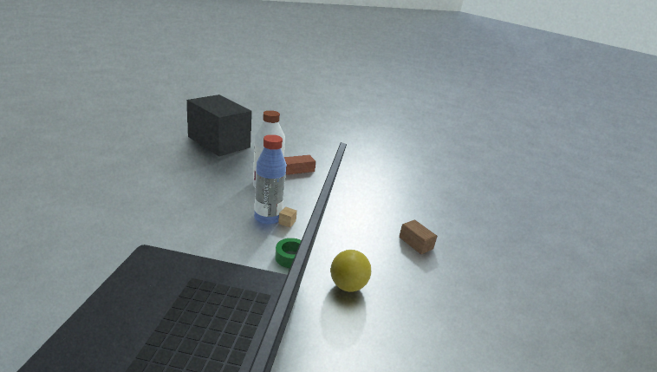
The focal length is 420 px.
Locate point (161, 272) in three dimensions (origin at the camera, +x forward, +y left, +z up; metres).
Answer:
(0.577, 0.226, -0.117)

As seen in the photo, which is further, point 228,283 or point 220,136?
point 220,136

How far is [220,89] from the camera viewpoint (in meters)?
1.32

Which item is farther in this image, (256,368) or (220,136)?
(220,136)

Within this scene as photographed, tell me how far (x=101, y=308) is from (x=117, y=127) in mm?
590

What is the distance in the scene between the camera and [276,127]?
768mm

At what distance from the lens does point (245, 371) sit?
462 millimetres

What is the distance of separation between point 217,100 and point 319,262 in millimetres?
505

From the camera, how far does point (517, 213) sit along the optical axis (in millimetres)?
860

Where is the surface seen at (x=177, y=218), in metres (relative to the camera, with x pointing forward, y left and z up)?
(0.708, 0.252, -0.053)

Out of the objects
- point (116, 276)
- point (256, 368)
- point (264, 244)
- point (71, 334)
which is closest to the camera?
point (256, 368)

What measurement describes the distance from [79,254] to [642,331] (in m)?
0.82

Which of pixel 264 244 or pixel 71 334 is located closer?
pixel 71 334

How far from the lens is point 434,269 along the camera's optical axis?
67.0 cm

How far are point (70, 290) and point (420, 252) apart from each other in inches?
20.00

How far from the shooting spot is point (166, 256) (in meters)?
0.61

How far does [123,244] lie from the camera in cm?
63.5

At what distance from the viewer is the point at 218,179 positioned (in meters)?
0.83

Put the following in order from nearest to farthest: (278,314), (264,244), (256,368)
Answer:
(256,368) < (278,314) < (264,244)

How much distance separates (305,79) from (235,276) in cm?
109.1

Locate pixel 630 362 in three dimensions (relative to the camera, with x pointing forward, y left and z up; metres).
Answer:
(0.548, -0.402, -0.235)

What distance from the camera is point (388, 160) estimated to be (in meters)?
1.01

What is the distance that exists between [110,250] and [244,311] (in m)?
0.24
